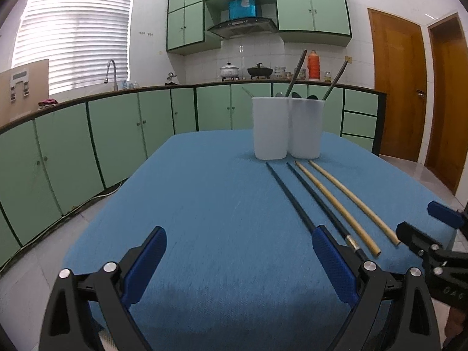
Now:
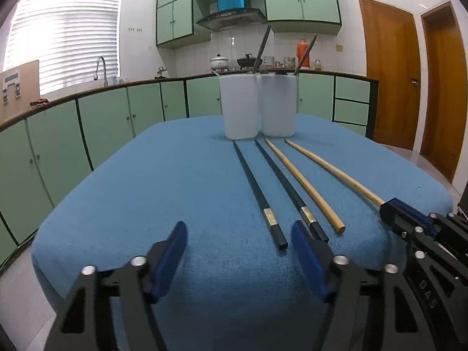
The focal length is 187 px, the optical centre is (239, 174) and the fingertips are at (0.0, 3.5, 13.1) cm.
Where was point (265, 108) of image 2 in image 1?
[295, 131]
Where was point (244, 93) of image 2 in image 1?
[276, 116]
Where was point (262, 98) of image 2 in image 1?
[292, 121]
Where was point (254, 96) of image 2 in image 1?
[286, 119]
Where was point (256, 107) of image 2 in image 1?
[287, 130]
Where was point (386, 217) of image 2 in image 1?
[404, 237]
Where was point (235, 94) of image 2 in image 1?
[268, 116]
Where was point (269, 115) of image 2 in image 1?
[298, 138]
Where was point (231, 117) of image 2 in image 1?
[262, 139]
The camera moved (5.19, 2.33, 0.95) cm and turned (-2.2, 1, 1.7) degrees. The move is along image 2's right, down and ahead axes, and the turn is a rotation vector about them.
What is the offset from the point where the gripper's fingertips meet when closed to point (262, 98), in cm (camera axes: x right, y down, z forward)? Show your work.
Match in image 1: (292, 121)
Lens distortion: too large to triangulate
Depth ~ 32.8 cm
Right of the camera ~ 4.3 cm
Down from the camera ~ -14.3 cm
Offset = (right, down, depth) - fingertips = (4.3, -14.3, 32.8) - (0.0, 3.5, 13.1) = (4.3, -17.8, 19.7) cm
Between the fingers? no
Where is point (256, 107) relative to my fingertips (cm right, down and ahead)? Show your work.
Match in image 1: (287, 130)
Lens distortion: small
Corrected for the turn = (287, 130) rotated by (2.2, -1, -1.7) degrees = (283, 121)
Parallax in x = 283 - 256 = 27 px
Pixels from centre = 283 - 239 = 44 px
Depth = (focal length * move right - pixels from centre * move ahead) / parallax = (187 * 5.19 - 44 * 0.95) / 27 = (970.53 - 41.8) / 27 = 928.73 / 27 = 34.4 cm
Right of the camera ~ 3.3 cm
Down from the camera ~ -12.9 cm
Offset = (right, down, depth) - fingertips = (3.3, -12.9, 34.4) - (0.0, 3.5, 13.1) = (3.3, -16.4, 21.3) cm
Between the fingers? no
